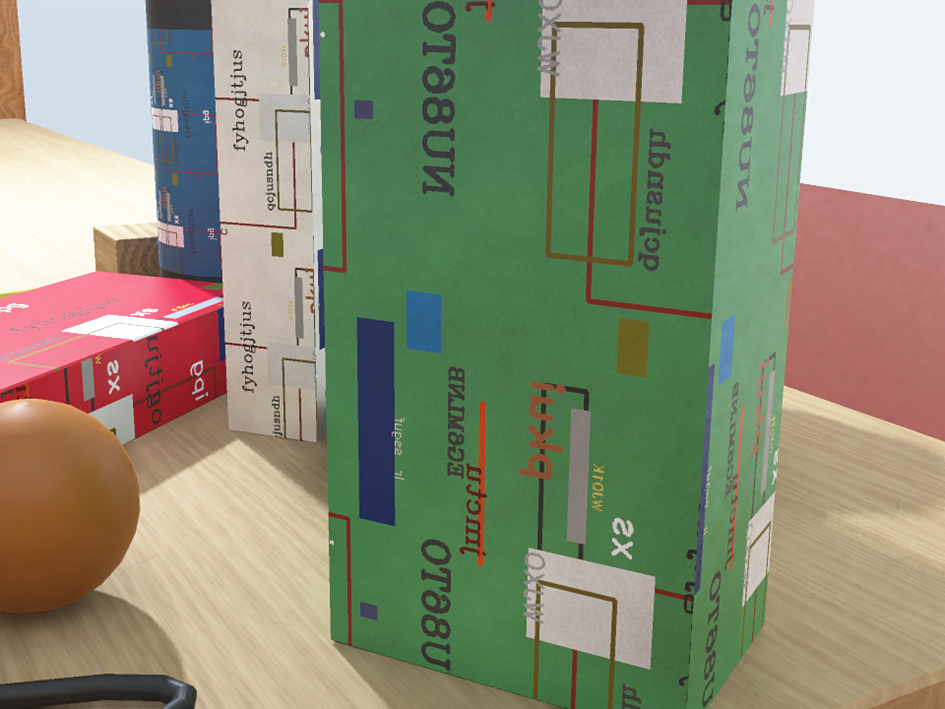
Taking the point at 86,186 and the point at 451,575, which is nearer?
the point at 451,575

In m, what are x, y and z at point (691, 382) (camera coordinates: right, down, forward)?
(0.045, 0.006, 0.257)

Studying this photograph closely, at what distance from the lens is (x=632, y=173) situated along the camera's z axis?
0.829ft

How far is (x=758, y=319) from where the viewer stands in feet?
0.930

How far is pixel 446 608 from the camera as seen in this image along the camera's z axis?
30.0cm

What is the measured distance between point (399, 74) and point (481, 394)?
0.074 meters

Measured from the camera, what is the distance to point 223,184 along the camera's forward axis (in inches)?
18.00

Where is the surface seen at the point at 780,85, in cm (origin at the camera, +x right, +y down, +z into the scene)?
(6.8, -5.9, 27.3)

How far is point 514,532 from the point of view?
28.6 centimetres

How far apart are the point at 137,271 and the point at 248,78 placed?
0.722ft

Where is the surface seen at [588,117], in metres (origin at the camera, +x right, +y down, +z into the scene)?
(0.024, -0.049, 0.255)

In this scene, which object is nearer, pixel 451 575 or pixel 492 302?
pixel 492 302

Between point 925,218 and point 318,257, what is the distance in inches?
199.43

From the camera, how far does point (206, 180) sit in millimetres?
560

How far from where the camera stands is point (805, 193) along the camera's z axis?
19.057ft

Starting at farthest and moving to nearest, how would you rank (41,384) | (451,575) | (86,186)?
(86,186)
(41,384)
(451,575)

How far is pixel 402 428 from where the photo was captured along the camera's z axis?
29.5 cm

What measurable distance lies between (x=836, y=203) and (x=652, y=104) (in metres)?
5.520

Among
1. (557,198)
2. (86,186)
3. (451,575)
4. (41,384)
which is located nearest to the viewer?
(557,198)

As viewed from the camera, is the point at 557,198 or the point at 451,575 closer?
the point at 557,198

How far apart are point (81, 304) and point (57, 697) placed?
0.261m

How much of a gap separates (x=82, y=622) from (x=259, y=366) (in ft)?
0.518

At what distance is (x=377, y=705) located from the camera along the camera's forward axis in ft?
0.956
